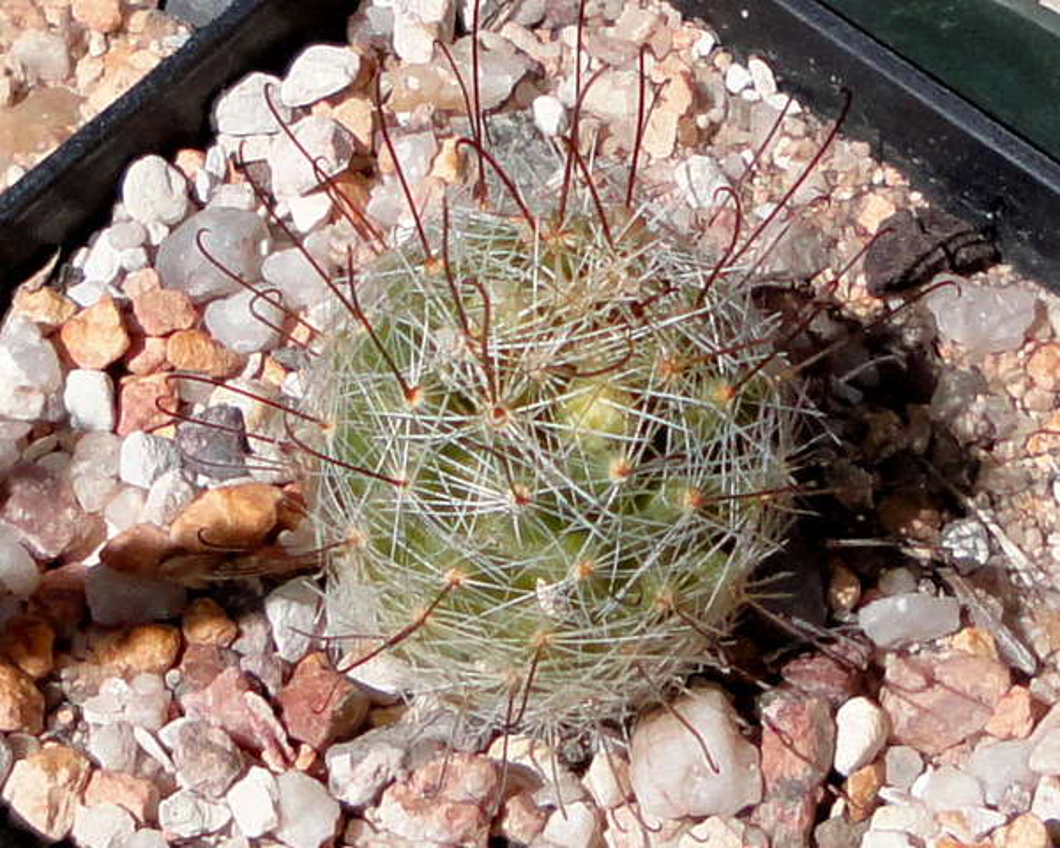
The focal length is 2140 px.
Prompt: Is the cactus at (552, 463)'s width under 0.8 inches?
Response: No

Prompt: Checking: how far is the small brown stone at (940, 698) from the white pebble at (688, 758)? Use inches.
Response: Approx. 0.8 inches

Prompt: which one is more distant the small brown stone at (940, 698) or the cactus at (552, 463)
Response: The small brown stone

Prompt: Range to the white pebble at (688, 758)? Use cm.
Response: Approx. 15.4 centimetres

